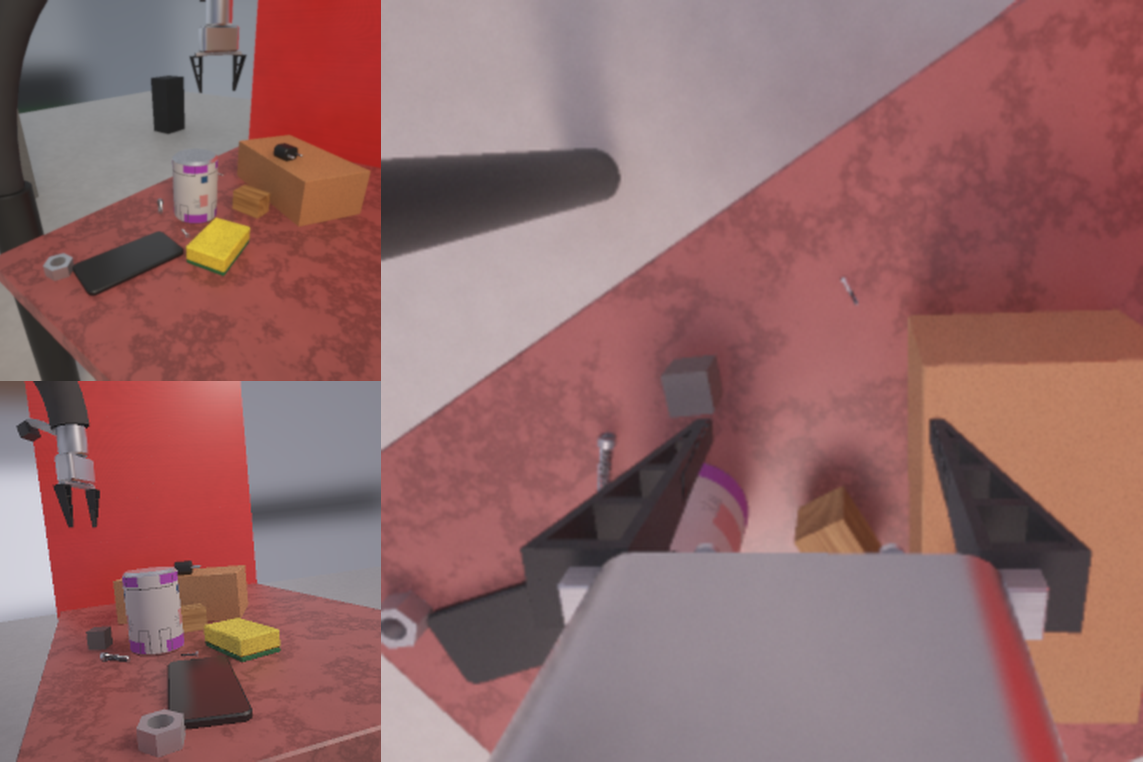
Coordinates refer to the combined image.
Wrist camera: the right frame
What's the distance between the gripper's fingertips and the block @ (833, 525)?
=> Distance is 20.3 cm.
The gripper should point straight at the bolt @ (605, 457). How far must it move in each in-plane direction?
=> Shift 14.8 cm left and 11.2 cm down.
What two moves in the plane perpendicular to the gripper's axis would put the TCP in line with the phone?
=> 24.8 cm left and 25.9 cm down, roughly.
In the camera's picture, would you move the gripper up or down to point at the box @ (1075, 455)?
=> Down, toward the box @ (1075, 455).
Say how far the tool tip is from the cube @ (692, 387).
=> Around 18.3 cm, I'd say.
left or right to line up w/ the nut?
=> Left.
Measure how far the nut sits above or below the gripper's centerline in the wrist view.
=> Approximately 25.3 cm down.
